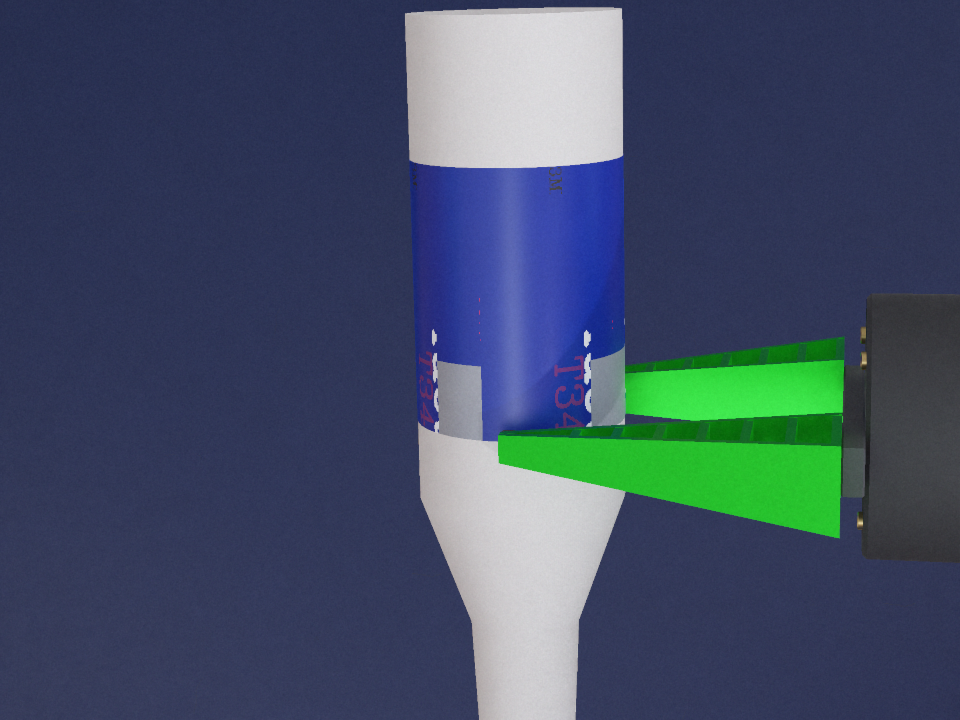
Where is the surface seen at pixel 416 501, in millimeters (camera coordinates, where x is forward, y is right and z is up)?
(1386, -48, -108)

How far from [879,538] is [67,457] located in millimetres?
1034

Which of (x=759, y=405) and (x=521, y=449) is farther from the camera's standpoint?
(x=759, y=405)

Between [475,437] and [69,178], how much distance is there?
3.879 feet

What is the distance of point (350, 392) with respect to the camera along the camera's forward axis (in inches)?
57.20

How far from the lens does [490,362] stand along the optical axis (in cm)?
49.4

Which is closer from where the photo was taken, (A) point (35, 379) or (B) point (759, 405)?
(B) point (759, 405)

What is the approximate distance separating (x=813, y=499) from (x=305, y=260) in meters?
1.122

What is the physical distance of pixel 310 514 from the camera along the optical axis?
1383 mm

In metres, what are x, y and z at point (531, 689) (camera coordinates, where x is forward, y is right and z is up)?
(0.529, 0.015, -0.096)

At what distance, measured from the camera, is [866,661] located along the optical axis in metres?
1.288

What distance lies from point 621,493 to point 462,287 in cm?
7.9

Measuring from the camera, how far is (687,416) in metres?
0.550

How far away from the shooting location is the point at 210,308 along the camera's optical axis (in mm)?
1512

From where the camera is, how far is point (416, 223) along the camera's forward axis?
1.655 ft

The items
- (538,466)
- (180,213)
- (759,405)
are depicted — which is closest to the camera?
(538,466)

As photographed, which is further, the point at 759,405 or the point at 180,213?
the point at 180,213

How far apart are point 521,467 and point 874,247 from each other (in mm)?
1090

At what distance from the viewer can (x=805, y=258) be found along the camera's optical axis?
152.0 centimetres

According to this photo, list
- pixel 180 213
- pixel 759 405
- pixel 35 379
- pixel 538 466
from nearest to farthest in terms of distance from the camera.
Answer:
pixel 538 466, pixel 759 405, pixel 35 379, pixel 180 213

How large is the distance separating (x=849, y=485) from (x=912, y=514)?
0.082 ft

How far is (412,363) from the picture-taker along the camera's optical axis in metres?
1.468

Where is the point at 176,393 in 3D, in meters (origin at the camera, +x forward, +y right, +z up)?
(1.459, -0.243, -0.027)
